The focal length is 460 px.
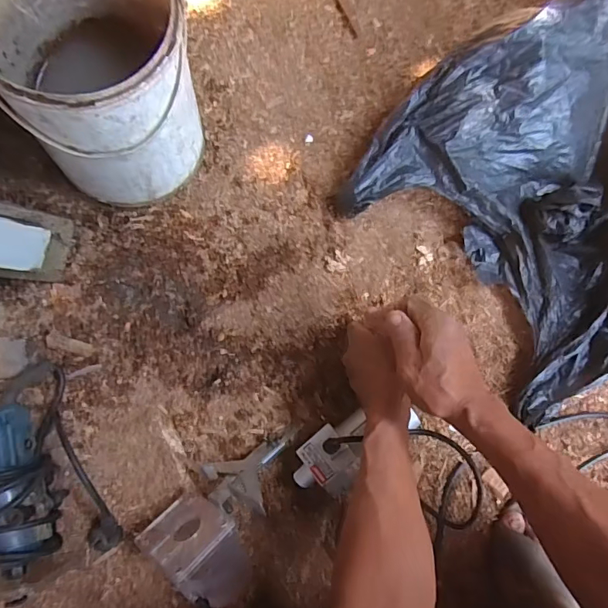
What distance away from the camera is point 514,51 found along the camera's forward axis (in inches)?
20.92

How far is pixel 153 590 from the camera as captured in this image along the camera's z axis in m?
0.531

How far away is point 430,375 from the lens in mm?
394

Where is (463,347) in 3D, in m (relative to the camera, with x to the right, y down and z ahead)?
(0.147, 0.042, 0.416)

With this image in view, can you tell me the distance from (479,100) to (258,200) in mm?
282

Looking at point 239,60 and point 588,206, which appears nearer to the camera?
point 588,206

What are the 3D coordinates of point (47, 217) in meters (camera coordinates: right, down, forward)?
(-0.285, -0.091, 0.554)

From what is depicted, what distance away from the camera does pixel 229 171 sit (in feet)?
2.006

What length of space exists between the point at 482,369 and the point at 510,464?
246 millimetres

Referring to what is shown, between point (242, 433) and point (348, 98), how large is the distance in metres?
0.453

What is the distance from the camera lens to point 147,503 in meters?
0.545

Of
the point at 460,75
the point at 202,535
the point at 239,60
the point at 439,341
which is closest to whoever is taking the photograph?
the point at 439,341

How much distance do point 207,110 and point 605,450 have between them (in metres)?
0.664

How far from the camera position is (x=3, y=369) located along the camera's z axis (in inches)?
21.99

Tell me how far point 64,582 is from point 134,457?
16.1 cm

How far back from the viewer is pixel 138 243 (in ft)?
1.945

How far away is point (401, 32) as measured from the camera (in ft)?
2.166

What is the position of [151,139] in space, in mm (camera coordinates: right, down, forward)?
(-148, -157, 493)

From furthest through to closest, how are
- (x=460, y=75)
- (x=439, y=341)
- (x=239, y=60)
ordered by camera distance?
(x=239, y=60) > (x=460, y=75) > (x=439, y=341)

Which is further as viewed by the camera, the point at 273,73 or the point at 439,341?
the point at 273,73

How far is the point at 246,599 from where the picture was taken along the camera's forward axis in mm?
534

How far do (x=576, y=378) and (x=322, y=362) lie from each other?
0.319m

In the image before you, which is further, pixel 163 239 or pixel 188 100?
pixel 163 239
